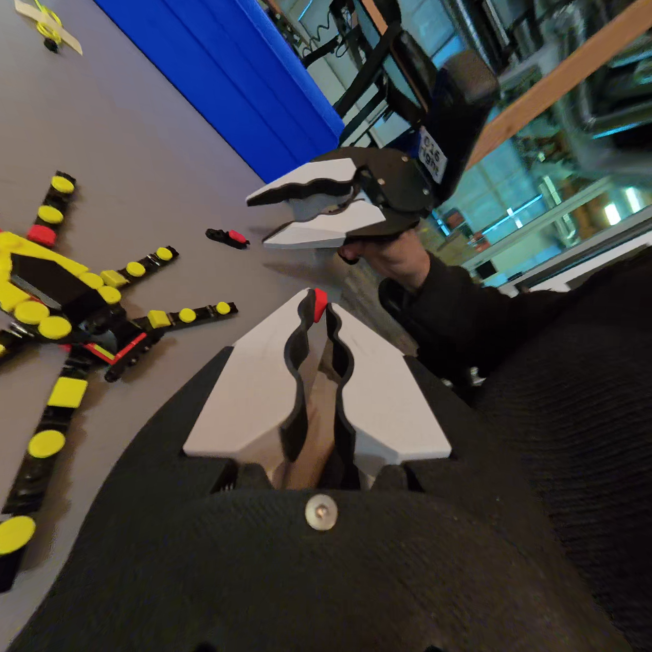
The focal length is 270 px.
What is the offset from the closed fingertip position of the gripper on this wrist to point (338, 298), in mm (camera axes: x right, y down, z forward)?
(15, -20, 187)

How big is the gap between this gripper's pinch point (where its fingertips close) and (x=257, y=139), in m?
0.271

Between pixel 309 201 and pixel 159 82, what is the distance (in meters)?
0.200

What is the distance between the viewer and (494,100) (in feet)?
0.559

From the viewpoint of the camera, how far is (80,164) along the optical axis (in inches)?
6.34

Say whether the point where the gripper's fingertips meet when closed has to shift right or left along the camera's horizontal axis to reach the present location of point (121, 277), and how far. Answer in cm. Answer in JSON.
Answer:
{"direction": "left", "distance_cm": 10.1}

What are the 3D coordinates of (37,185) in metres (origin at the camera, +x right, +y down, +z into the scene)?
(-0.144, -0.070, 0.137)

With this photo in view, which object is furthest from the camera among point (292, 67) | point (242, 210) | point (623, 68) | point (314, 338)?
point (623, 68)

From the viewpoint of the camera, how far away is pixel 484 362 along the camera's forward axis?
1.251 feet

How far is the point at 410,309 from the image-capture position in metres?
0.374

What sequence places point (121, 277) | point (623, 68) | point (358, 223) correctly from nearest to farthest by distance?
point (121, 277) < point (358, 223) < point (623, 68)

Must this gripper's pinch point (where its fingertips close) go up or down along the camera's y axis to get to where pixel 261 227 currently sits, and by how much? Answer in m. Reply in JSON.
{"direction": "up", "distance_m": 0.088}

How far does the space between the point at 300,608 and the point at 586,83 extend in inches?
176.02

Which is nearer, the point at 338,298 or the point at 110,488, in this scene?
the point at 110,488

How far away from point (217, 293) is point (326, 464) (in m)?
0.180

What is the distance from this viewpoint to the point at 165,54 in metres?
0.277

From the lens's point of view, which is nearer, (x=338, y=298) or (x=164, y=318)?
(x=164, y=318)

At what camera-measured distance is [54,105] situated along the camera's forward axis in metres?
0.168

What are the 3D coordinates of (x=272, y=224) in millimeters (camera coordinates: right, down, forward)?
(-60, -114, 308)

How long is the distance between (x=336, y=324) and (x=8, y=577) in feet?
0.394

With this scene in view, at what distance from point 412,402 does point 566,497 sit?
15.6 centimetres

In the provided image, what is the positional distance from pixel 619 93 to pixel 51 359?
4.328 metres

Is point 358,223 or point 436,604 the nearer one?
point 436,604

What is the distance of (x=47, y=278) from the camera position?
100 millimetres

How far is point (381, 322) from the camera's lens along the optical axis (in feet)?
5.028

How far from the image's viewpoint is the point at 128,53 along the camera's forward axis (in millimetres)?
261

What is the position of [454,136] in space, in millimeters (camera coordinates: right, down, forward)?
(90, -133, 192)
